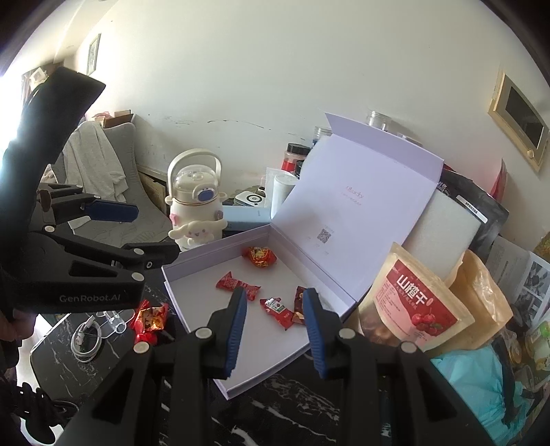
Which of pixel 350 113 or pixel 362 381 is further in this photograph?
pixel 350 113

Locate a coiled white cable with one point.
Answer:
(86, 340)

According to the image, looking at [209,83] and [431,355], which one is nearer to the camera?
[431,355]

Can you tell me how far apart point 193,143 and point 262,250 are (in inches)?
23.18

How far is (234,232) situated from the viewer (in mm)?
473

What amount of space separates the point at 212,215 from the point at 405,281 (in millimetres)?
306

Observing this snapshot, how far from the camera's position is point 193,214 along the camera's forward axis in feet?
1.076

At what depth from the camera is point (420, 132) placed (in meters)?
0.367

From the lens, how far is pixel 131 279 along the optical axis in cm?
8.8

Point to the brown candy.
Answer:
(299, 302)

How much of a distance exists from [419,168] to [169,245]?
1.118 ft

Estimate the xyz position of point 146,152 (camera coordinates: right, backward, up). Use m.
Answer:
(-0.657, -0.891, 0.443)

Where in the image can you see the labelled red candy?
(277, 310)

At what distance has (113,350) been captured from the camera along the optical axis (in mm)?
214

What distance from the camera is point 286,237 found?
39.0cm

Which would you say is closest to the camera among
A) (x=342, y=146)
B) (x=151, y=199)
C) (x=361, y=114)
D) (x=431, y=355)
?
(x=431, y=355)

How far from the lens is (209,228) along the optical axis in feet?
1.105

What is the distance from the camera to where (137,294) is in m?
0.092

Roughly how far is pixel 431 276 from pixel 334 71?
1.669 ft

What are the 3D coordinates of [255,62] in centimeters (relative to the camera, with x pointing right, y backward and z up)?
(-5.3, -46.4, 51.8)
